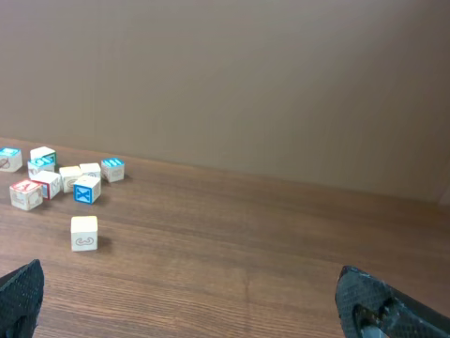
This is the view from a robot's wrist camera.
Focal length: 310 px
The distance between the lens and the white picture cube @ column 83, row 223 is 0.367 m.
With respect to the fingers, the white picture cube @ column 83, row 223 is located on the left.
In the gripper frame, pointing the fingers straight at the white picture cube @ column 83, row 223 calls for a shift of 0.130 m left and 0.142 m down.
